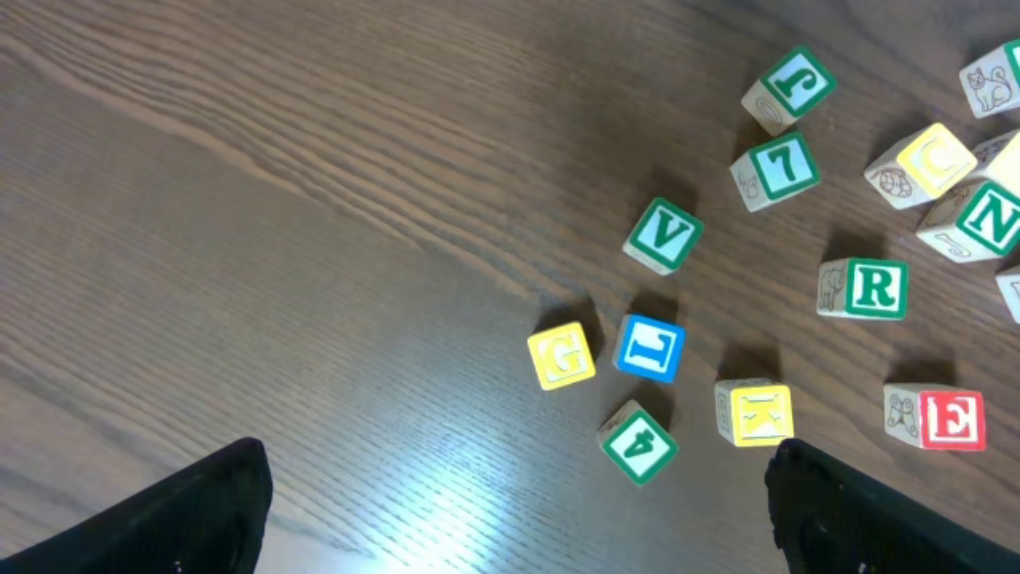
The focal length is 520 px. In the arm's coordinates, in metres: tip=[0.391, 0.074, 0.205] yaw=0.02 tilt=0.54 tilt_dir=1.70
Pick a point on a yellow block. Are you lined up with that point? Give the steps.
Yellow block: at (558, 345)
Going straight down, the gripper lands at: (535, 377)
Error right in the image ≈ 0.013 m
Error up in the image ≈ 0.017 m
Image right, in the arm's axes = (cos(yaw), sin(yaw)) = (cos(0.02), sin(0.02)) = (1.000, 0.020)
Image up, in the arm's axes = (-sin(yaw), cos(yaw)) = (-0.020, 1.000)
Move = error right * image right + error up * image up = 0.013 * (1.000, 0.020) + 0.017 * (-0.020, 1.000) = (0.013, 0.017) m
Goal = tip + move = (0.391, 0.074) + (0.013, 0.017) = (0.404, 0.091) m
Distance to move = sqrt(0.013^2 + 0.017^2) = 0.021 m
Lined up (within 0.02 m)? 0.021 >= 0.02, so no
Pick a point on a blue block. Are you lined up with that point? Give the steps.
Blue block: at (649, 345)
Going straight down, the gripper lands at: (535, 377)
Error right in the image ≈ 0.060 m
Error up in the image ≈ 0.017 m
Image right, in the arm's axes = (cos(yaw), sin(yaw)) = (cos(0.02), sin(0.02)) = (1.000, 0.020)
Image up, in the arm's axes = (-sin(yaw), cos(yaw)) = (-0.020, 1.000)
Move = error right * image right + error up * image up = 0.060 * (1.000, 0.020) + 0.017 * (-0.020, 1.000) = (0.060, 0.018) m
Goal = tip + move = (0.391, 0.074) + (0.060, 0.018) = (0.451, 0.092) m
Distance to move = sqrt(0.060^2 + 0.018^2) = 0.063 m
Lined up (within 0.02 m)? 0.063 >= 0.02, so no
